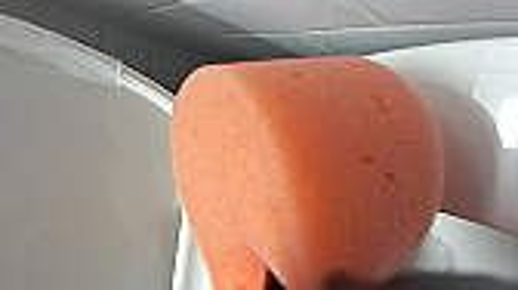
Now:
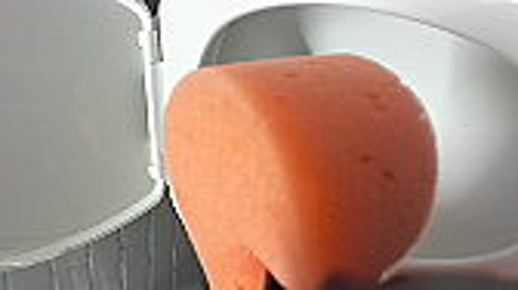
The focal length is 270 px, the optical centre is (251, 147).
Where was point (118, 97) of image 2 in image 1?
[135, 240]
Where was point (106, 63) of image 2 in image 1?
[129, 194]
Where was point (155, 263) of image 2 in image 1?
out of view
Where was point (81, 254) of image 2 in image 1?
out of view
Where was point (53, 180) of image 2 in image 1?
out of view
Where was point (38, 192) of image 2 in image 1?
out of view
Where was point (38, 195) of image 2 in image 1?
out of view
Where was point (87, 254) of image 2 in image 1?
out of view
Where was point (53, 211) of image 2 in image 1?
out of view
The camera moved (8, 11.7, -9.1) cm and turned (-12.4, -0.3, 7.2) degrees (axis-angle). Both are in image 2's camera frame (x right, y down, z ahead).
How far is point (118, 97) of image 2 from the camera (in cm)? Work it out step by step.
In image 1: (135, 240)
Lens distortion: small
Corrected for the turn = (135, 240) rotated by (12.4, 0.3, -7.2) degrees = (151, 191)
Disparity in y = 191 - 97 = 94 px
Pixels from centre = 191 - 147 = 44 px
Depth = (focal length * move down - pixels from centre * move ahead) / disparity = (270 * 11.7 - 44 * (-9.1)) / 94 = (3159 - (-400.4)) / 94 = 3559.4 / 94 = 37.9 cm
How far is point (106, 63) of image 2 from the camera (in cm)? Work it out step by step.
In image 1: (129, 194)
Lens distortion: small
Corrected for the turn = (129, 194) rotated by (12.4, 0.3, -7.2) degrees = (136, 150)
Disparity in y = 150 - 63 = 87 px
Pixels from centre = 150 - 147 = 3 px
Depth = (focal length * move down - pixels from centre * move ahead) / disparity = (270 * 11.7 - 3 * (-9.1)) / 87 = (3159 - (-27.3)) / 87 = 3186.3 / 87 = 36.6 cm
